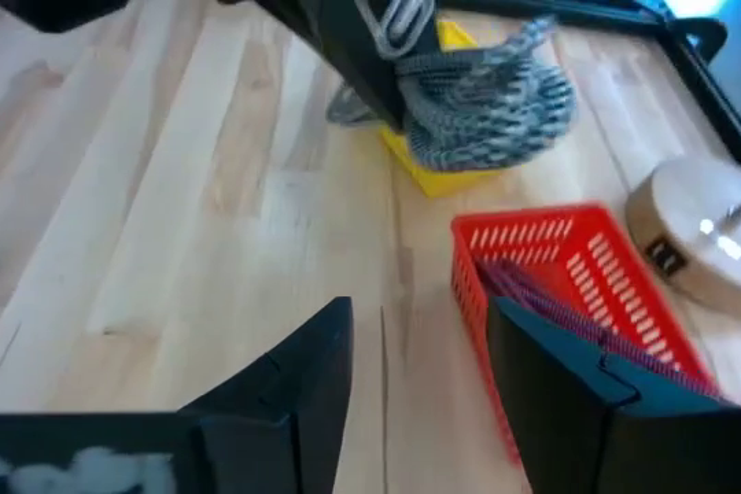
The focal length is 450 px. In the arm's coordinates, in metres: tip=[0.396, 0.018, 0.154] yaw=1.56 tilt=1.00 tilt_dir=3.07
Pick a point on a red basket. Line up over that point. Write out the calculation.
Red basket: at (564, 242)
Spot straight below the gripper: (377, 459)
Gap right in the picture ≈ 0.127 m
Gap up in the picture ≈ 0.136 m
Picture right, in the arm's axes = (cos(yaw), sin(yaw)) = (cos(1.56), sin(1.56)) = (0.011, 1.000)
Picture up, in the arm's axes = (-sin(yaw), cos(yaw)) = (-1.000, 0.011)
Move = gap right × picture right + gap up × picture up = 0.127 × (0.011, 1.000) + 0.136 × (-1.000, 0.011) = (-0.135, 0.128) m
New position = tip + move = (0.396, 0.018) + (-0.135, 0.128) = (0.261, 0.146) m
Length of the move = √((-0.135)² + 0.128²) = 0.186 m
Lined up to begin with (within 0.02 m)? 0.186 ≥ 0.02, so no
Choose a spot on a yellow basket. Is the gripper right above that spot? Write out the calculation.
Yellow basket: at (439, 184)
Spot straight below the gripper: (377, 459)
Gap right in the picture ≈ 0.043 m
Gap up in the picture ≈ 0.188 m
Picture right, in the arm's axes = (cos(yaw), sin(yaw)) = (cos(1.56), sin(1.56)) = (0.011, 1.000)
Picture up, in the arm's axes = (-sin(yaw), cos(yaw)) = (-1.000, 0.011)
Move = gap right × picture right + gap up × picture up = 0.043 × (0.011, 1.000) + 0.188 × (-1.000, 0.011) = (-0.188, 0.045) m
New position = tip + move = (0.396, 0.018) + (-0.188, 0.045) = (0.208, 0.063) m
Length of the move = √((-0.188)² + 0.045²) = 0.193 m
Lined up (within 0.02 m)? 0.193 ≥ 0.02, so no
